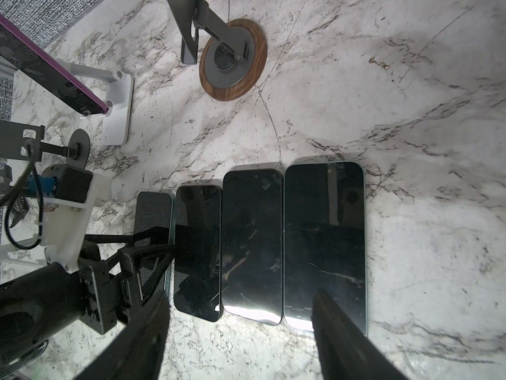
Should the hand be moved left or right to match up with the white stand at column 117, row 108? left
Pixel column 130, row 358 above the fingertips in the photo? no
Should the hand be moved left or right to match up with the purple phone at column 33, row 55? left
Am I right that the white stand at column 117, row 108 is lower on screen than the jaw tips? no
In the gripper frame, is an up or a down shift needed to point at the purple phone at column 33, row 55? up
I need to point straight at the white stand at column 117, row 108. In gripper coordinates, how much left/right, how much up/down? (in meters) 0.20 m to the left / 0.03 m up
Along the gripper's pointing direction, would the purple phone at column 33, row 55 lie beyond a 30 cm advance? no
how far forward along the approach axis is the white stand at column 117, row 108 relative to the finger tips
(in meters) 0.31 m
